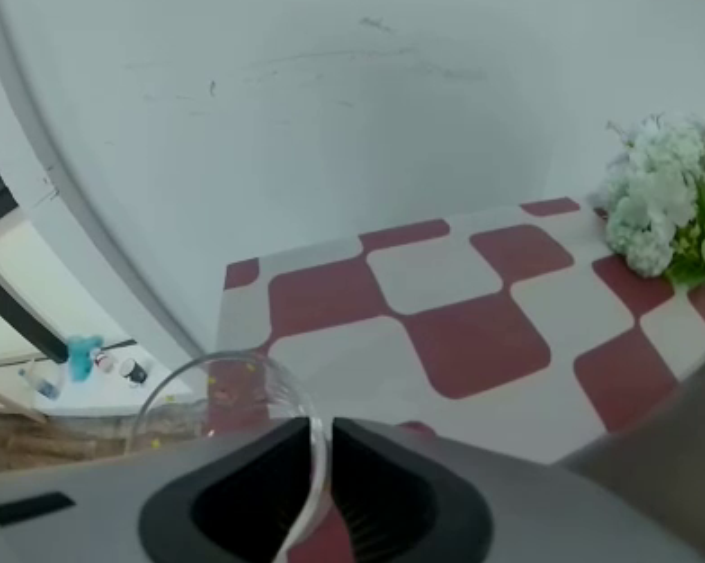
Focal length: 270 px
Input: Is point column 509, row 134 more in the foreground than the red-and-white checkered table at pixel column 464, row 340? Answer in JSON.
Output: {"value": false}
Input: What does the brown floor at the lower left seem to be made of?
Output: Wood or wood-look planks
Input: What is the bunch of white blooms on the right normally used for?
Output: It is normally used as decoration to brighten up a room or table.
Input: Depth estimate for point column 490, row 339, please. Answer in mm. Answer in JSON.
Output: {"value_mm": 166}
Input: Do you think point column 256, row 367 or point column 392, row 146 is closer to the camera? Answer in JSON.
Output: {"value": "point column 256, row 367"}
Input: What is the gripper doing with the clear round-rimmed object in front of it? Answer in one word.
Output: Grasping
